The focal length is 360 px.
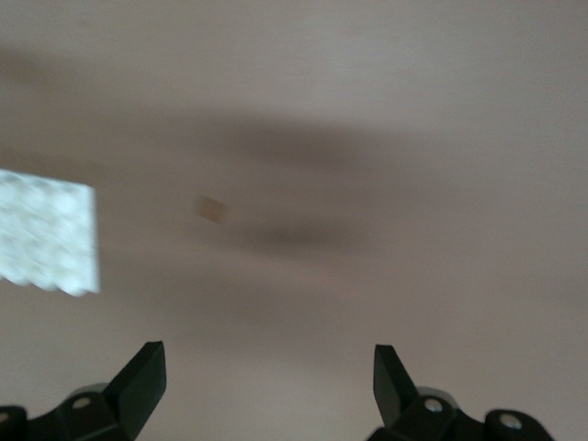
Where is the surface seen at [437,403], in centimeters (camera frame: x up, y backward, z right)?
(-5.3, -10.3, 4.1)

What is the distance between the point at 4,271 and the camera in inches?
15.03

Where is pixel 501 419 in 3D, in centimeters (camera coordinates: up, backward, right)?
(-5.4, -9.6, 5.6)

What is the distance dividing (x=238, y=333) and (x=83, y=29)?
1.118ft

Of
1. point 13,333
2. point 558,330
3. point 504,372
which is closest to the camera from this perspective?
point 558,330

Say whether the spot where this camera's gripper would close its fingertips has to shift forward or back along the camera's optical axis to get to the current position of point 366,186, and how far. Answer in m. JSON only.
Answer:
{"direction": "forward", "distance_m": 0.175}

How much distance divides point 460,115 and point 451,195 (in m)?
0.07

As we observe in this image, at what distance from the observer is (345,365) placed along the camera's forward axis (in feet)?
1.35

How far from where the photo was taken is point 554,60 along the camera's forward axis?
28.8cm

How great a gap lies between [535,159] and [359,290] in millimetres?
205

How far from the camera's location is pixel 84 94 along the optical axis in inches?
13.26

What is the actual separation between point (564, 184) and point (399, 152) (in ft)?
0.50

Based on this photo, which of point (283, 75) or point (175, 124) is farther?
point (175, 124)

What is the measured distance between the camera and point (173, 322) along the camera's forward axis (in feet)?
1.36

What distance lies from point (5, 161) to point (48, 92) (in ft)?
0.31

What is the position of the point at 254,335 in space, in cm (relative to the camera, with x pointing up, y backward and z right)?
(-13.1, -40.9, -4.8)

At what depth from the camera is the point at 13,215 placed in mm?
360

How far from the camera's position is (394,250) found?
0.36m

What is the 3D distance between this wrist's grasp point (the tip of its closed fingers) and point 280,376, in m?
0.29

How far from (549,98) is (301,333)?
32.7cm

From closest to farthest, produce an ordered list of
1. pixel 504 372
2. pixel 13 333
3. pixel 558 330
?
pixel 558 330 < pixel 504 372 < pixel 13 333

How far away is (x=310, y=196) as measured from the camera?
0.35 m

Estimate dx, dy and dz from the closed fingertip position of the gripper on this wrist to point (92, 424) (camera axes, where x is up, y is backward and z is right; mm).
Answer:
(4, 68, -45)

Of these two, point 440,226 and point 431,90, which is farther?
point 440,226

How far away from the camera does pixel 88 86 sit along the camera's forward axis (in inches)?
13.15

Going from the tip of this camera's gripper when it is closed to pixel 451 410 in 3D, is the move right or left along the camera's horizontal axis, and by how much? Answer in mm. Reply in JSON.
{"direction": "right", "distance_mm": 56}

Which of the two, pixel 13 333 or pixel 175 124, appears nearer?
pixel 175 124
